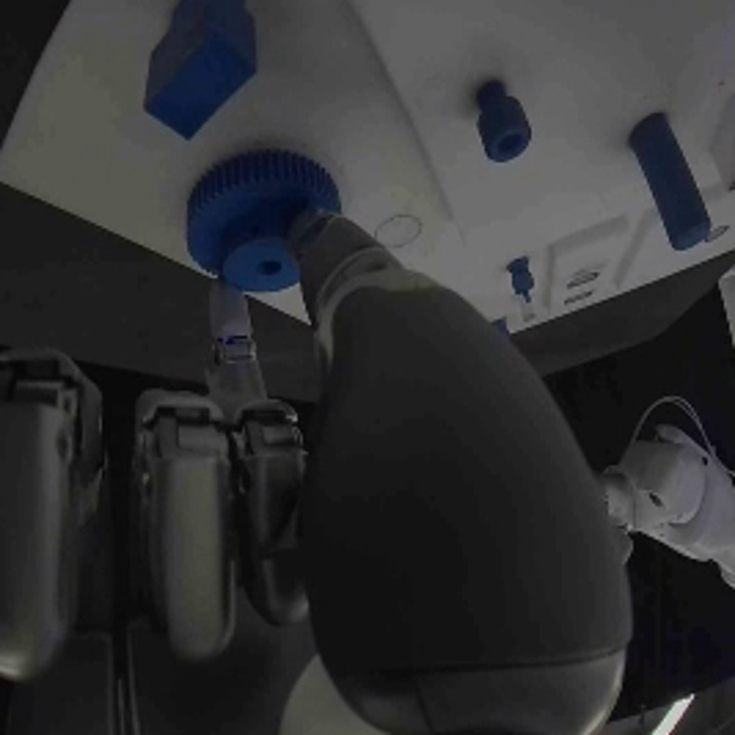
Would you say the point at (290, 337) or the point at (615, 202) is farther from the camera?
It's the point at (290, 337).

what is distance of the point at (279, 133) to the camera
104 mm.

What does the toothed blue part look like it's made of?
Blue plastic

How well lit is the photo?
The photo is quite dark, with dim lighting throughout.

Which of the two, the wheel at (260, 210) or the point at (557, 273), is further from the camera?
The point at (557, 273), it's more distant.

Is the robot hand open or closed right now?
Partly closed, pinching a blue part

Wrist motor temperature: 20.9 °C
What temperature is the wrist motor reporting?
The wrist motor is reporting 20.9 °C.

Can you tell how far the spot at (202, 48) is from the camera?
51 mm.

